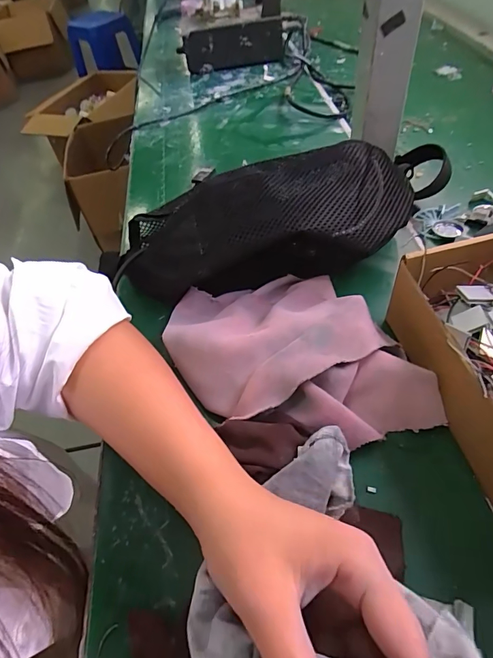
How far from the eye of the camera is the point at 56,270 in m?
0.302

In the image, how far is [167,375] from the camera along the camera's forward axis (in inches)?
10.94

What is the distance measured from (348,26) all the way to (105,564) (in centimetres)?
102.1

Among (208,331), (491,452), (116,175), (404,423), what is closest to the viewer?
(491,452)

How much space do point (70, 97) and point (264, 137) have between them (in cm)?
225.7

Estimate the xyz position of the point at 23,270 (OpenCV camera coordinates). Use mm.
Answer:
(-158, -41, 291)

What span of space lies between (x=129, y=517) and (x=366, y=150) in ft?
1.160

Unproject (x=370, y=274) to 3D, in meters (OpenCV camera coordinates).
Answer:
(0.116, -0.052, 0.386)

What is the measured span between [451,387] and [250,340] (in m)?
0.134

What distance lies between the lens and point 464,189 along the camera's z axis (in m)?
0.481

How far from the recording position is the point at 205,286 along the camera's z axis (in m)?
0.354

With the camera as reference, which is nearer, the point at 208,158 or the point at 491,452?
the point at 491,452

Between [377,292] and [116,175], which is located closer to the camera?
[377,292]

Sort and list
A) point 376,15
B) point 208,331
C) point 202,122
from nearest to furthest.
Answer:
1. point 208,331
2. point 376,15
3. point 202,122

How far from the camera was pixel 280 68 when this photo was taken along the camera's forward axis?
29.11 inches

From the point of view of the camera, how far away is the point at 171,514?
0.265 m

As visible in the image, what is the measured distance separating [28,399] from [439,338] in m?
0.275

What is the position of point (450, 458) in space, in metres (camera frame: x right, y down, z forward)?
(0.134, 0.085, 0.269)

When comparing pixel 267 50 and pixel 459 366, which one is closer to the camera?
pixel 459 366

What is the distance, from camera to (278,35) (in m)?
0.754

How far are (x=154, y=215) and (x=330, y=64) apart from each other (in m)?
0.608

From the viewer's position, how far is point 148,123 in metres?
0.642

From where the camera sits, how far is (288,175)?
35.8cm
